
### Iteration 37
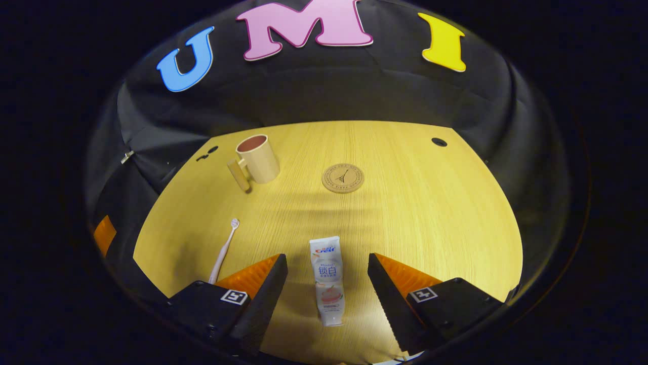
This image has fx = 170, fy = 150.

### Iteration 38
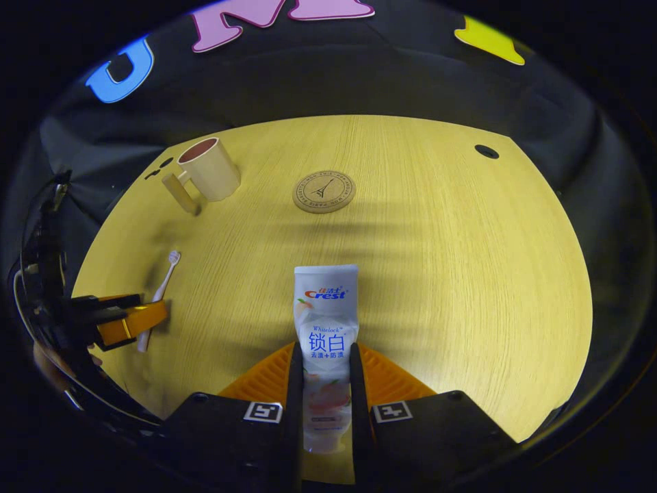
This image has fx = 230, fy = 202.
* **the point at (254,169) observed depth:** 39 centimeters
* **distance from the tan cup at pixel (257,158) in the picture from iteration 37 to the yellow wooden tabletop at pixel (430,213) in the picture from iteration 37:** 38 centimeters
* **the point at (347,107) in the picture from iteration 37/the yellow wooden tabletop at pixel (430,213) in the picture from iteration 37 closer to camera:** the yellow wooden tabletop at pixel (430,213) in the picture from iteration 37
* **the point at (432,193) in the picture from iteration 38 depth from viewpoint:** 29 centimeters
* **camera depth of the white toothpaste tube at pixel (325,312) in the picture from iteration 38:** 13 centimeters
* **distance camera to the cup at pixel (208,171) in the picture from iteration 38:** 30 centimeters
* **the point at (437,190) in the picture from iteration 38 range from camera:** 29 centimeters
